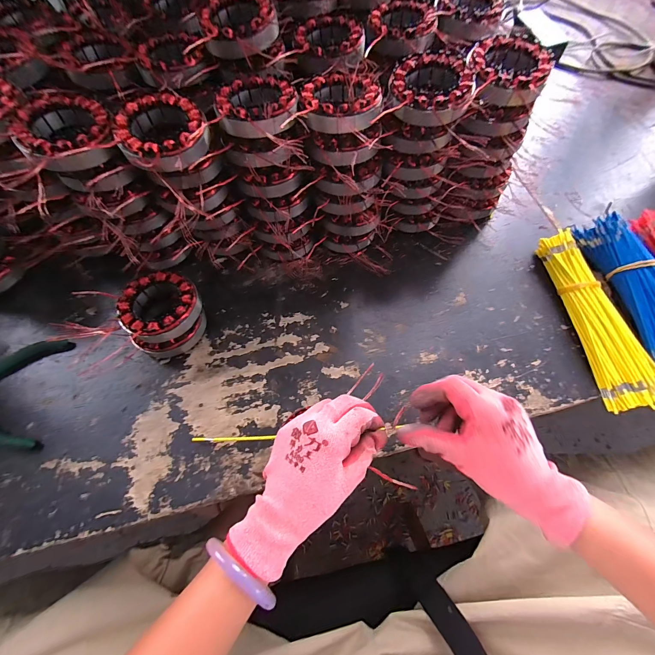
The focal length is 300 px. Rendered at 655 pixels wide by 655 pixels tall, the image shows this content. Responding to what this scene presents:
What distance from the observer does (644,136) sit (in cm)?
57.0

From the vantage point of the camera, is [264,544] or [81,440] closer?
[264,544]

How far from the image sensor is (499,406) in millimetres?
249

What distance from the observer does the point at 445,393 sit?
0.881 feet

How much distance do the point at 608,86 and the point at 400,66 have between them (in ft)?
2.096

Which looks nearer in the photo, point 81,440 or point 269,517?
point 269,517

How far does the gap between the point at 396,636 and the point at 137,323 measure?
0.459 metres

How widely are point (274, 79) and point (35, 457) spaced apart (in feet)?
1.592

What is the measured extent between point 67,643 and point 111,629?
0.040 meters

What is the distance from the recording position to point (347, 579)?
67.8 cm

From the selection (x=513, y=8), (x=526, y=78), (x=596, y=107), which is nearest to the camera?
(x=526, y=78)

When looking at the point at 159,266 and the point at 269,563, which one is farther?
the point at 159,266

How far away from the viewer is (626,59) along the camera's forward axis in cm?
67.6

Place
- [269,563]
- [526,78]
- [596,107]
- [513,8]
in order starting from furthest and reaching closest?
[513,8]
[596,107]
[526,78]
[269,563]

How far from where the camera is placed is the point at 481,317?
408 millimetres

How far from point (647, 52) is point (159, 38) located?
99.9 centimetres

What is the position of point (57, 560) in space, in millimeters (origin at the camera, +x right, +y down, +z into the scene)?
(-656, 566, 740)

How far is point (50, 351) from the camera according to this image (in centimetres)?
38.4

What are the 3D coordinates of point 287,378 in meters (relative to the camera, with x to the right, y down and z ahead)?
(-0.048, 0.062, 0.371)

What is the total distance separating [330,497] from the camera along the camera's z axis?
24.5cm

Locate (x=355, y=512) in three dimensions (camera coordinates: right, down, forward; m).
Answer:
(0.073, 0.480, 0.789)

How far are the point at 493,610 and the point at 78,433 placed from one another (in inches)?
20.00

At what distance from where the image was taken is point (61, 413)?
13.87 inches
